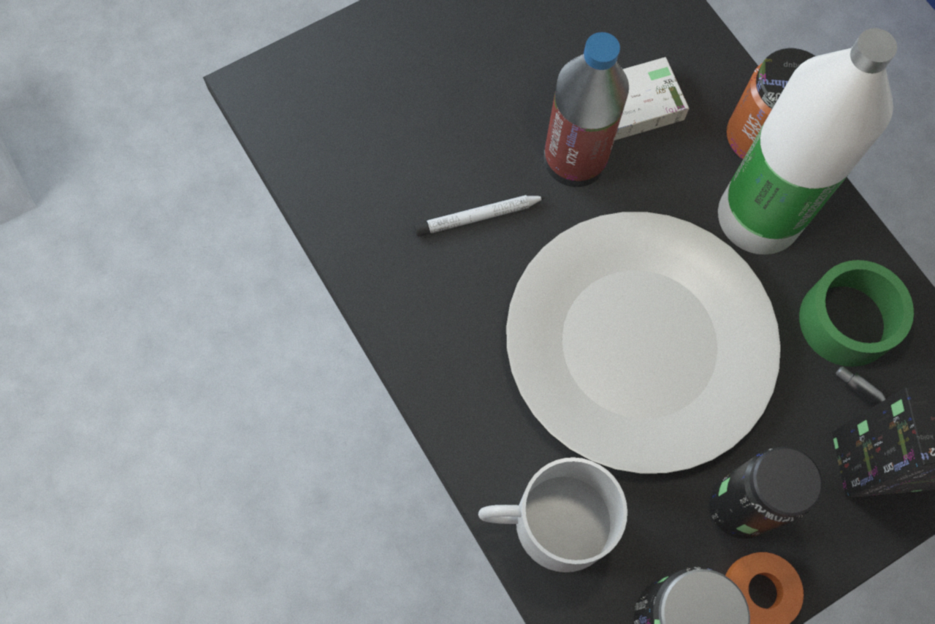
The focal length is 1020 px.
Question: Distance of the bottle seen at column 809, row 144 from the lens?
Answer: 33.3 inches

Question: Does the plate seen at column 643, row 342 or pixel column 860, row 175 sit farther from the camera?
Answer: pixel column 860, row 175

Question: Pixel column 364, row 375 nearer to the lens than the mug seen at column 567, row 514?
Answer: no

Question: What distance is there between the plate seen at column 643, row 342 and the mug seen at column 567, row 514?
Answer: 7.4 inches

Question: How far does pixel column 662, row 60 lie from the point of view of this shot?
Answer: 43.2 inches

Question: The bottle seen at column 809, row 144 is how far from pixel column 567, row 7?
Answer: 15.8 inches

